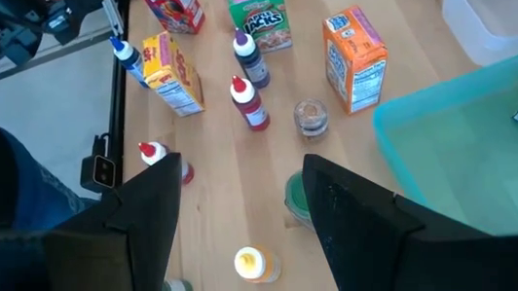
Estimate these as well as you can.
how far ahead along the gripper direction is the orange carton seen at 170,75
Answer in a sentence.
The remaining forward travel before the fingers are even with the orange carton seen at 170,75 is 0.308m.
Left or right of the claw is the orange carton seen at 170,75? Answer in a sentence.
The orange carton seen at 170,75 lies to the gripper's left.
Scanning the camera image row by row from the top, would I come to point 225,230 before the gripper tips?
No.
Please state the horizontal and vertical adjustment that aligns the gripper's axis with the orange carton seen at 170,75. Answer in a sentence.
Aligning the claw with the orange carton seen at 170,75 in the gripper's frame takes 0.069m to the left and 0.043m down.
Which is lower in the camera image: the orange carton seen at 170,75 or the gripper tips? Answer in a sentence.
In the camera image, the gripper tips appear lower than the orange carton seen at 170,75.
